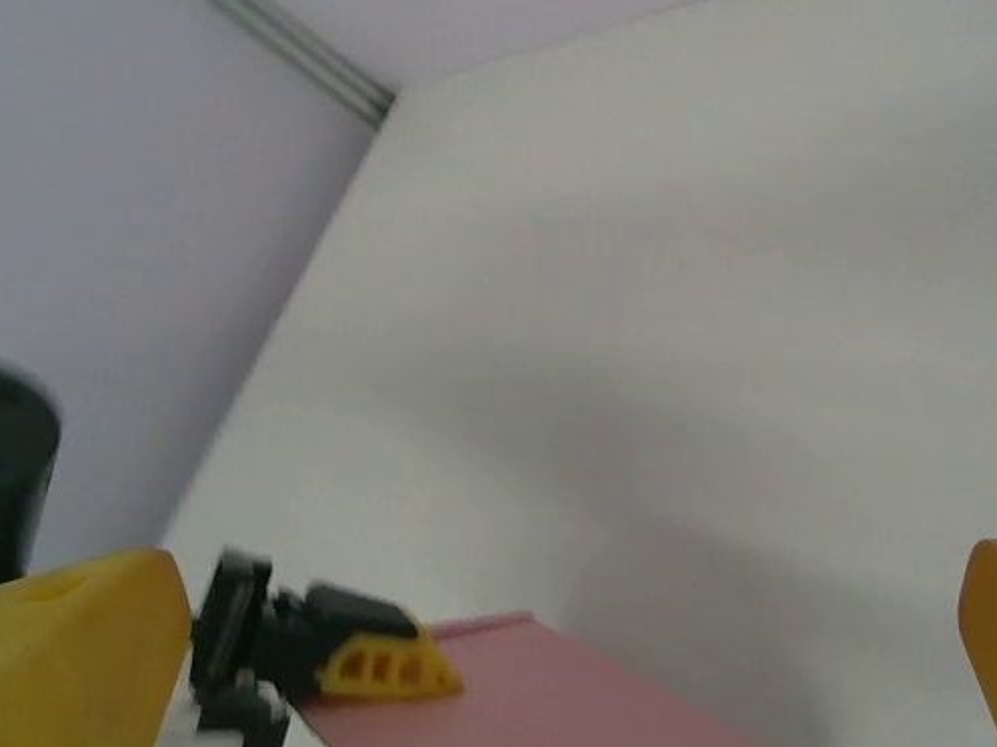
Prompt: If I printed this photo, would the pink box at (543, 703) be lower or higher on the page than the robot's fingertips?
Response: lower

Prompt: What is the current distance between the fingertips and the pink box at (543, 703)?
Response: roughly 22.6 centimetres

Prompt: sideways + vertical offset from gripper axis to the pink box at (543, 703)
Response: left by 0.9 centimetres, down by 19.1 centimetres

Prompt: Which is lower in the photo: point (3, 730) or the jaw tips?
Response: point (3, 730)

